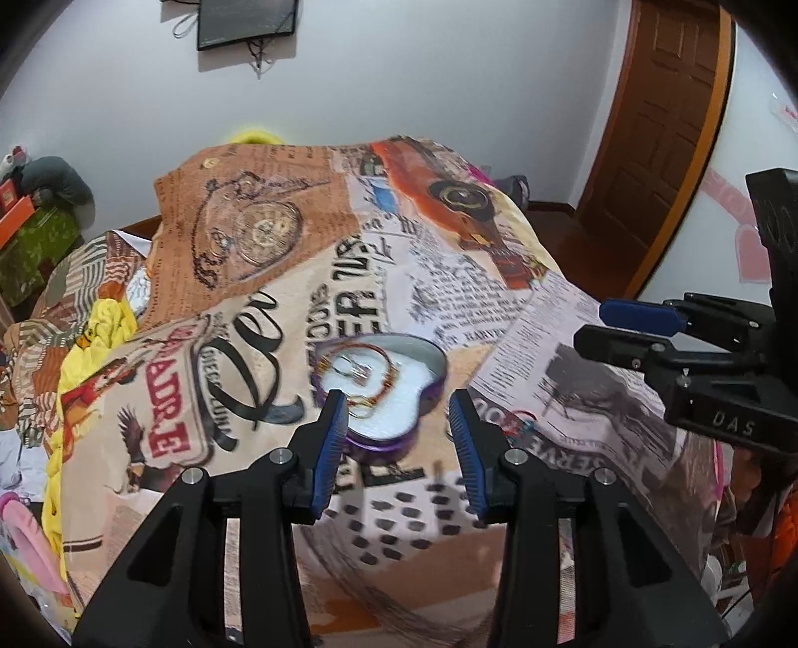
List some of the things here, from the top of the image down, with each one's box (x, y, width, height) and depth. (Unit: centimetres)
1. yellow round object: [229, 129, 56, 16]; 103.0 cm
2. patterned fabric: [60, 137, 496, 511]; 46.2 cm
3. purple heart-shaped box: [311, 333, 136, 133]; 18.0 cm
4. beaded bracelet: [318, 342, 81, 76]; 21.7 cm

